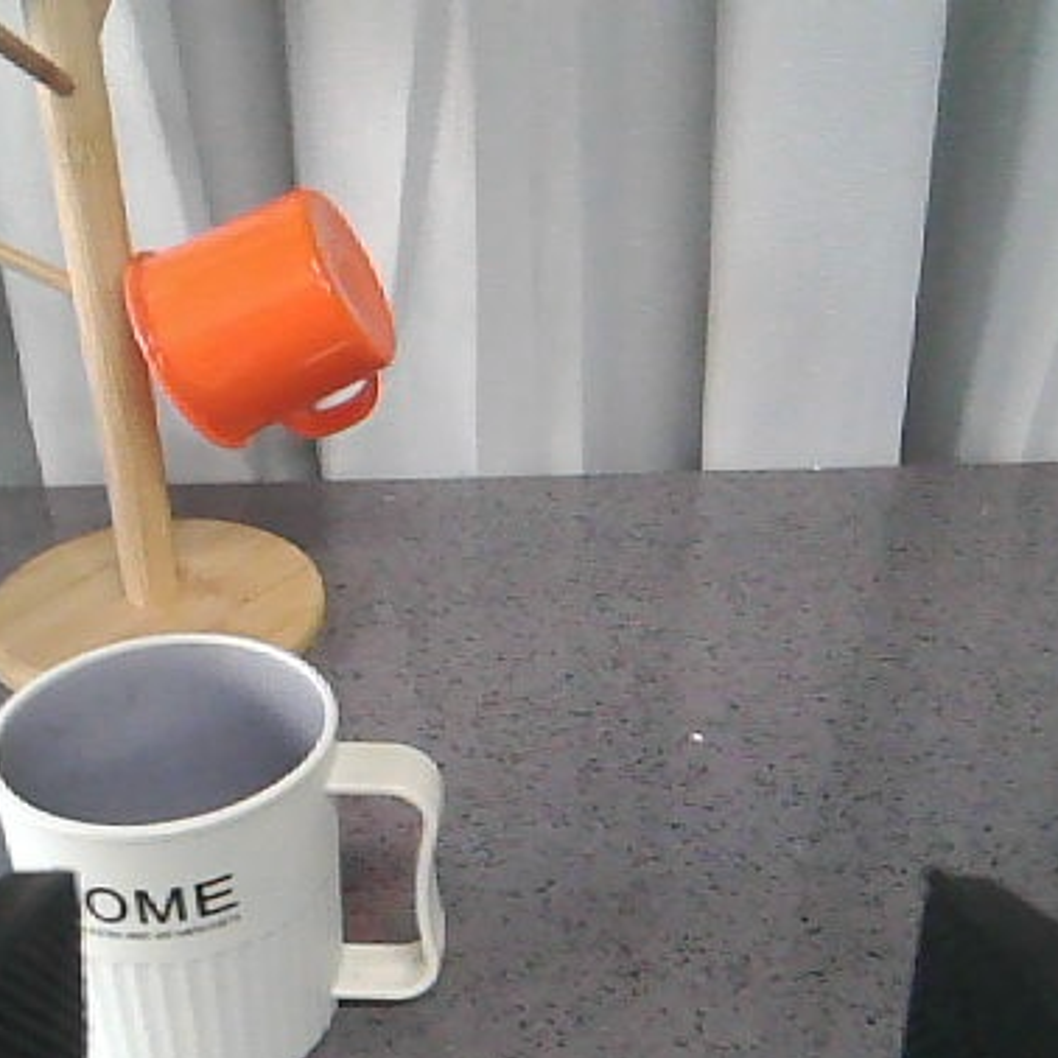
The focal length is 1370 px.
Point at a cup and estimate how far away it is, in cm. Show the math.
Position in the image: (166, 768)
Endpoints: (161, 636), (308, 1050)
Size in the image = sqrt((308 - 161)^2 + (1050 - 636)^2) = 439 px
Actual size: about 11.6 cm
Depth = focal length * actual size / size in the image = 1370 * 11.6 / 439 = 36.2 cm
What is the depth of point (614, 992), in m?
0.389
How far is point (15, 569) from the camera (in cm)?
58.9
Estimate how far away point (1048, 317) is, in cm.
62.6
